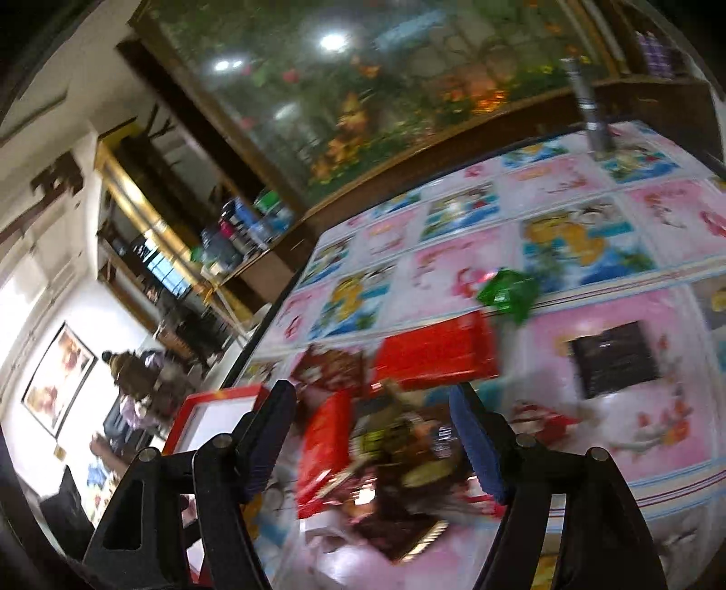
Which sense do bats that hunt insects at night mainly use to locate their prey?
They mainly use hearing, by listening for the echoes of their own calls.
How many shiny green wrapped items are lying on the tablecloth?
Just one
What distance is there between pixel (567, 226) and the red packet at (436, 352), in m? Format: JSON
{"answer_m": 0.19}
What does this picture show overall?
A two-fingered gripper reaches toward a pile of shiny, colourful wrapped packets on a table with a patterned cloth, inside a cluttered room.
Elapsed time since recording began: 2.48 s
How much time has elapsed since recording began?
2.48 s
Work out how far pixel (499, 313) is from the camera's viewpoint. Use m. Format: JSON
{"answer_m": 0.21}
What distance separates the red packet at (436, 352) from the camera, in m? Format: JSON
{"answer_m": 0.20}
